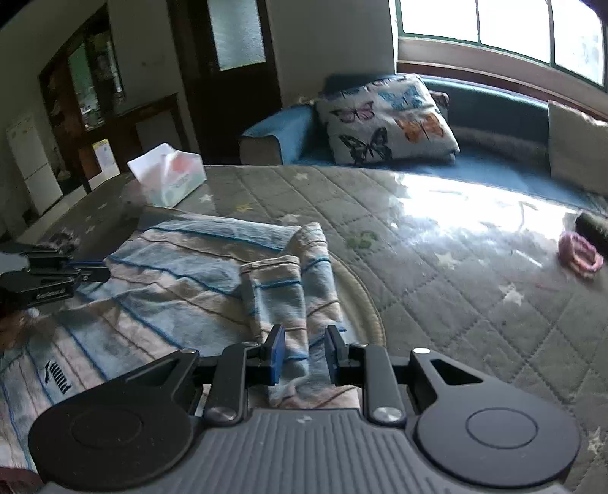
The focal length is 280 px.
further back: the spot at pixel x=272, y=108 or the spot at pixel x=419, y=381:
The spot at pixel x=272, y=108
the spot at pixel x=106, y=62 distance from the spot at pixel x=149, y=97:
1.13 meters
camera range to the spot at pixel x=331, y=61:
1.46 meters
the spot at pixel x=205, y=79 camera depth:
2.00 meters
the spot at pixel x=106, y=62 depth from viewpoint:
2.02 meters
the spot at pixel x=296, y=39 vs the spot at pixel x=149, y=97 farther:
The spot at pixel x=149, y=97
